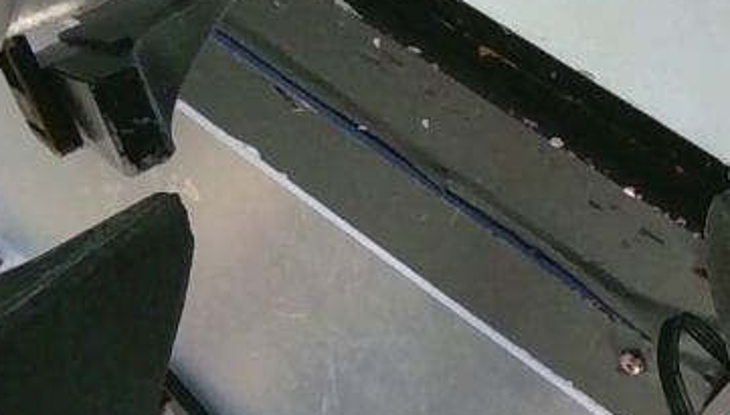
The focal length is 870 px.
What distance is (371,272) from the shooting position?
0.445 metres

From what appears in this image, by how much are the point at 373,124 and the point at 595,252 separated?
110 mm

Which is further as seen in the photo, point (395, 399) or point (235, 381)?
point (235, 381)

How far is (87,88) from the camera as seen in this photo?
0.177m

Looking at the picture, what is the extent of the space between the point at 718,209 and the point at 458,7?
0.196 meters

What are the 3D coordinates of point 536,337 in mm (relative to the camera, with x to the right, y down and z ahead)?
(76, 56, 387)

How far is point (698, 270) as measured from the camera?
0.309 metres

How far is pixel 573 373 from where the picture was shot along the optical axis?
1.261 ft

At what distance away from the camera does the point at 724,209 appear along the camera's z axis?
13.4 centimetres

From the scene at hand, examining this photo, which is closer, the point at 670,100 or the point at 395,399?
the point at 670,100

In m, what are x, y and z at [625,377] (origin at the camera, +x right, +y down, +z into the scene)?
(0.109, 0.070, 0.363)

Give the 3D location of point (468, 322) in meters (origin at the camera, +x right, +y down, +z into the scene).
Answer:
(0.049, 0.053, 0.416)

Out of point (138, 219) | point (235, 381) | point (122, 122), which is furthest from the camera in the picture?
point (235, 381)

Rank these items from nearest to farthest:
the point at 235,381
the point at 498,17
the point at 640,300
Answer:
the point at 498,17 → the point at 640,300 → the point at 235,381

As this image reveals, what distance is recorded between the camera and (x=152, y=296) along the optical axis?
0.451 ft

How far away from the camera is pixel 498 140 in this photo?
33.6 cm

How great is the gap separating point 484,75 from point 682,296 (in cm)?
11.1

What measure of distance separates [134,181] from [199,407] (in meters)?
0.226

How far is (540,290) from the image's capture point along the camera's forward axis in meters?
0.367

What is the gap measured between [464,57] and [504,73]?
0.018 metres

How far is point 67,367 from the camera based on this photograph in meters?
0.111

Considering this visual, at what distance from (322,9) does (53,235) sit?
0.439 meters
